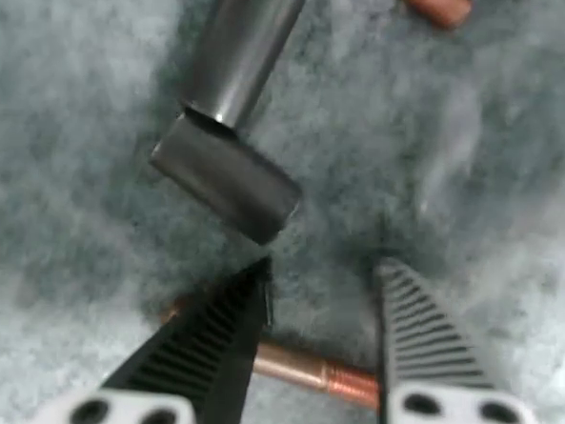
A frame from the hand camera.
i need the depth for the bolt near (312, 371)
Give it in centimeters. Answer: 11.8 centimeters.
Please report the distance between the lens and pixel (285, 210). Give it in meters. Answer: 0.100 meters.
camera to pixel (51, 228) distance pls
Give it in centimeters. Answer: 10.9 centimeters.
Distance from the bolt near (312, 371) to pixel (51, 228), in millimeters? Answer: 78 millimeters.
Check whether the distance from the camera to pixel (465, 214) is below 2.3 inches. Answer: No.
